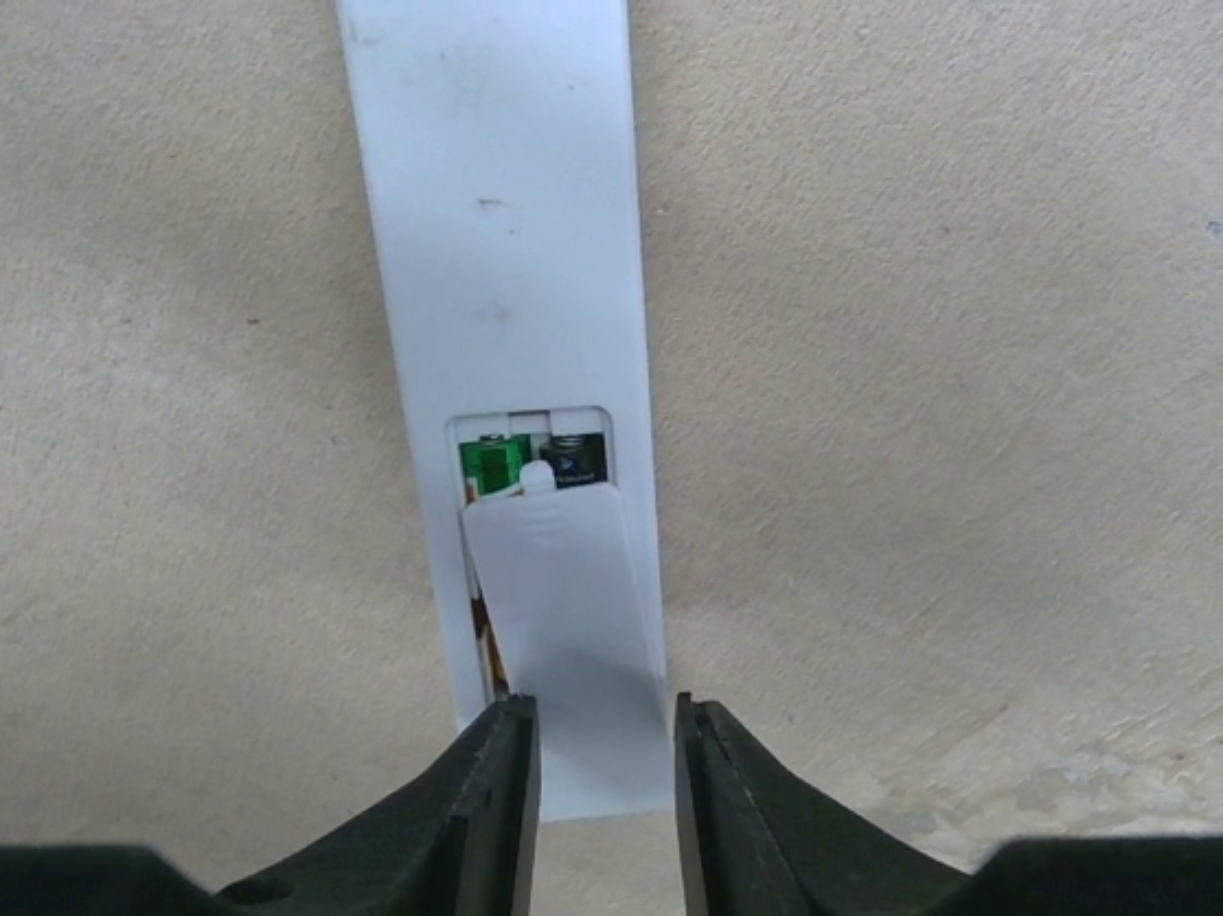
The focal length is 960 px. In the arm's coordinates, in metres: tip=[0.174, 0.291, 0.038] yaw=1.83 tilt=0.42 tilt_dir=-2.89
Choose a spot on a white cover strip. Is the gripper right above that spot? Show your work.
White cover strip: at (564, 603)
Going straight down, the gripper lands at: (608, 697)
Gap right in the picture: about -0.007 m
Gap up in the picture: about 0.017 m
Picture right, in the arm's axes = (cos(yaw), sin(yaw)) = (cos(1.83), sin(1.83)) = (-0.256, 0.967)
Picture up, in the arm's axes = (-sin(yaw), cos(yaw)) = (-0.967, -0.256)
Move = gap right * picture right + gap up * picture up = -0.007 * (-0.256, 0.967) + 0.017 * (-0.967, -0.256) = (-0.015, -0.011) m
Goal = tip + move = (0.174, 0.291) + (-0.015, -0.011) = (0.159, 0.280) m
Length of the move = sqrt((-0.015)^2 + (-0.011)^2) = 0.019 m
Lined up (within 0.02 m)? 0.019 < 0.02, so yes
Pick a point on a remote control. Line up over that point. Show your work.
Remote control: at (494, 244)
Going straight down, the gripper lands at: (608, 697)
Gap right in the picture: about -0.015 m
Gap up in the picture: about 0.069 m
Picture right, in the arm's axes = (cos(yaw), sin(yaw)) = (cos(1.83), sin(1.83)) = (-0.256, 0.967)
Picture up, in the arm's axes = (-sin(yaw), cos(yaw)) = (-0.967, -0.256)
Move = gap right * picture right + gap up * picture up = -0.015 * (-0.256, 0.967) + 0.069 * (-0.967, -0.256) = (-0.063, -0.032) m
Goal = tip + move = (0.174, 0.291) + (-0.063, -0.032) = (0.111, 0.259) m
Length of the move = sqrt((-0.063)^2 + (-0.032)^2) = 0.071 m
Lined up already (within 0.02 m)? 0.071 >= 0.02, so no
